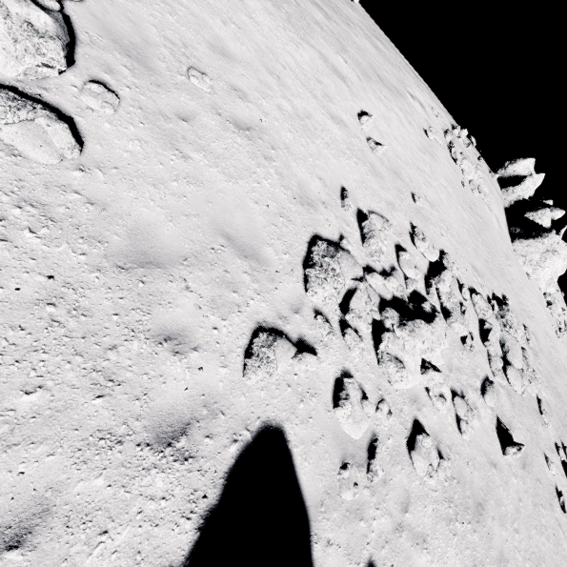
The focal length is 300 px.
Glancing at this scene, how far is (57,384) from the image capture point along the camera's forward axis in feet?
10.1

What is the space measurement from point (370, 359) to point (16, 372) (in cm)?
580

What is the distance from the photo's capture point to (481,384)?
9869 millimetres

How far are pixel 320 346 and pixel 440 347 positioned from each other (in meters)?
3.93

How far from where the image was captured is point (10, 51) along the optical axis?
12.3 ft

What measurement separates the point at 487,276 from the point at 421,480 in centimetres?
1113

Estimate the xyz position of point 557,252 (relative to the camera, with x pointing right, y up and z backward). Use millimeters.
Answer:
(17595, 2016, -19739)

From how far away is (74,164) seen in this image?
158 inches

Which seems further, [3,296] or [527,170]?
[527,170]

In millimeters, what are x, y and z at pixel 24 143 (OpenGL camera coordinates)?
(-3109, 1679, -3598)

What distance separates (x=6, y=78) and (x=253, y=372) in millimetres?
5076

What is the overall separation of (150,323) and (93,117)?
3.23 meters

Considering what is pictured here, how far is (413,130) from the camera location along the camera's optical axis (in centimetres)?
1466

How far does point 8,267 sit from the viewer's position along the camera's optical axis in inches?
124

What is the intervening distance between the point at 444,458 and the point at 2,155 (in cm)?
941

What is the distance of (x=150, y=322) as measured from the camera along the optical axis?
3877 mm

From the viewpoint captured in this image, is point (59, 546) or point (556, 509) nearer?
point (59, 546)

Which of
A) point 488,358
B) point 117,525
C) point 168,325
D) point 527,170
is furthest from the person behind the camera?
point 527,170

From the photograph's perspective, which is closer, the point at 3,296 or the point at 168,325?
the point at 3,296

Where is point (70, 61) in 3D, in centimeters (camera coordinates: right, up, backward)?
(-325, 339, -458)

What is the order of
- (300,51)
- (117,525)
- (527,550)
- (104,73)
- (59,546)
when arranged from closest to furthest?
(59,546) < (117,525) < (104,73) < (527,550) < (300,51)

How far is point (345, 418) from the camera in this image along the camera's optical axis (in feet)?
17.5

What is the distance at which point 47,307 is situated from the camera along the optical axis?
128 inches
